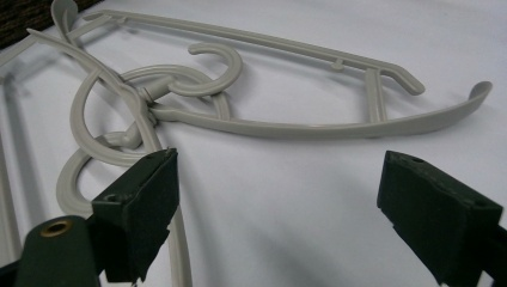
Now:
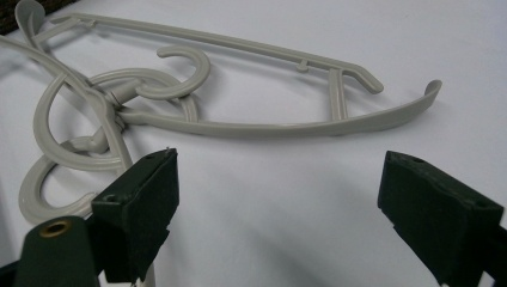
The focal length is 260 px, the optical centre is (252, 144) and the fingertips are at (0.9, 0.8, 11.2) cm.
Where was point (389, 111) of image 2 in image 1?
[428, 115]
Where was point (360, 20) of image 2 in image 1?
[397, 19]
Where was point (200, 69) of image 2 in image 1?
[232, 67]
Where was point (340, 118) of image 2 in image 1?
[378, 120]
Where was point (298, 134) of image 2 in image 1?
[333, 135]
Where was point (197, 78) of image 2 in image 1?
[229, 76]
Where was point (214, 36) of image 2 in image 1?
[246, 33]
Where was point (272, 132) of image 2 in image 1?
[306, 132]
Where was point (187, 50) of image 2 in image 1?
[218, 48]
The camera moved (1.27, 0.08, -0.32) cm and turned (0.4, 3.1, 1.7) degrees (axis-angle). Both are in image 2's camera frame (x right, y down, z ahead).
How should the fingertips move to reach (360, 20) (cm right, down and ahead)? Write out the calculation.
In image 1: (397, 19)
Lens distortion: small
With the camera's turn undone = (397, 19) rotated by (-0.4, -3.1, -1.7) degrees = (375, 21)
Shift in x = 375 − 360 = 15 px
Pixels from centre = 375 − 252 = 123 px
Depth = (focal length × move right − pixels from centre × move ahead) / shift = (260 × 1.27 − 123 × (-0.32)) / 15 = (330.2 − (-39.36)) / 15 = 369.56 / 15 = 24.6 cm
Right of the camera = (x − centre x) × depth / focal length = (360 − 252) × 24.6 / 260 = 10.2 cm
Down from the camera = (y − centre y) × depth / focal length = (20 − 144) × 24.6 / 260 = -11.7 cm
Offset = (right, down, depth) − fingertips = (10.2, -11.7, 24.6) − (0.9, 0.8, 11.2) = (9.3, -12.5, 13.4) cm
Would the fingertips close on that exact spot? no
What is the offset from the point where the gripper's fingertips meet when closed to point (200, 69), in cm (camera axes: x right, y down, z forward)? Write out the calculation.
In image 1: (232, 67)
Lens distortion: small
With the camera's turn undone = (232, 67) rotated by (-0.4, -3.1, -1.7) degrees = (216, 69)
Shift in x = 216 − 200 = 16 px
Pixels from centre = 216 − 252 = -36 px
Depth = (focal length × move right − pixels from centre × move ahead) / shift = (260 × 1.27 − (-36) × (-0.32)) / 16 = (330.2 − 11.52) / 16 = 318.68 / 16 = 19.9 cm
Right of the camera = (x − centre x) × depth / focal length = (200 − 252) × 19.9 / 260 = -4.0 cm
Down from the camera = (y − centre y) × depth / focal length = (69 − 144) × 19.9 / 260 = -5.7 cm
Offset = (right, down, depth) − fingertips = (-4.0, -5.7, 19.9) − (0.9, 0.8, 11.2) = (-4.9, -6.5, 8.7) cm
Would the fingertips close on that exact spot? no
